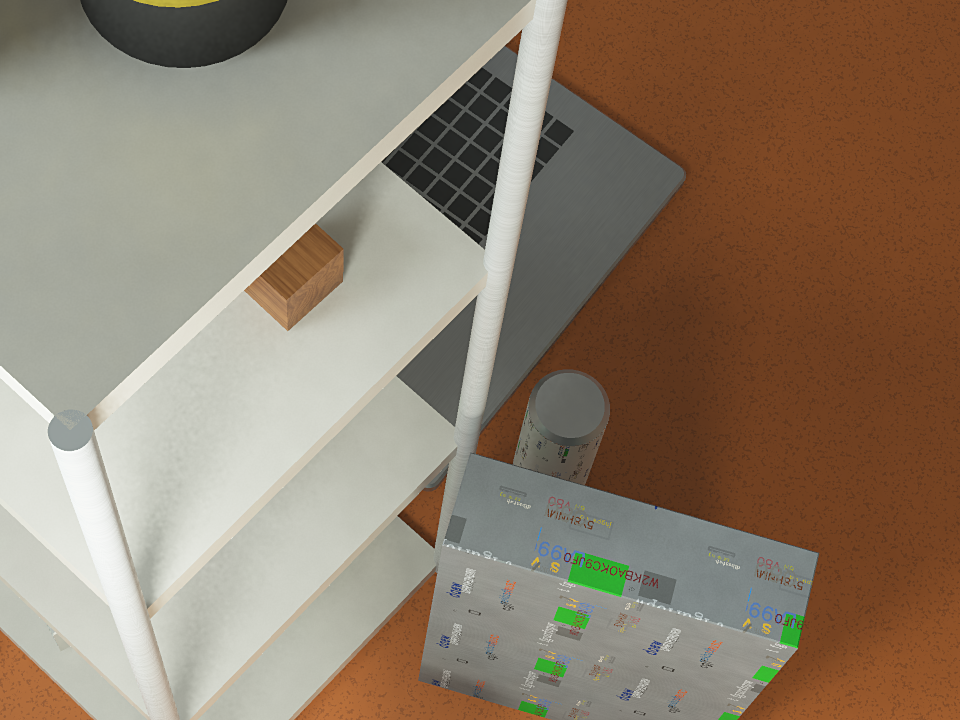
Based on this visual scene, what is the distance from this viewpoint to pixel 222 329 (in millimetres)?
947

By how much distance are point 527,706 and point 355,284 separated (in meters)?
0.503

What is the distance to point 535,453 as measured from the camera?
1366mm

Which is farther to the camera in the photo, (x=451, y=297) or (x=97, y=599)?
(x=97, y=599)

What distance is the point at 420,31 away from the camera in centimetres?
73.6

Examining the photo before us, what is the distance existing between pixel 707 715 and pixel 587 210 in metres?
0.418

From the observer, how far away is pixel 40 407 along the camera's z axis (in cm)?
68.0

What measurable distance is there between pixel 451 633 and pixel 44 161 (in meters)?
0.620

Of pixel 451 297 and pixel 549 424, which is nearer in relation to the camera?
pixel 451 297

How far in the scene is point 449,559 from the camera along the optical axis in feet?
3.705

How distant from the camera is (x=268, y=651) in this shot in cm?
138.1

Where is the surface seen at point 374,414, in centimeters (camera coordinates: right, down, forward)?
(-6.1, 3.1, 119.3)

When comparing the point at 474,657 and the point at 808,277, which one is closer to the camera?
the point at 474,657

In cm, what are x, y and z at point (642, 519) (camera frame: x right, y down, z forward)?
(8.8, 8.6, 112.2)

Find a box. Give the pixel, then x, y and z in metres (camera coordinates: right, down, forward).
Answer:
(606, 603), at (0.068, 0.132, 1.123)

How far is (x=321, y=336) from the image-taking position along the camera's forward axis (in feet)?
3.115

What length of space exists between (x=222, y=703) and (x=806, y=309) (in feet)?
1.675

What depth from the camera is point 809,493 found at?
1.468m
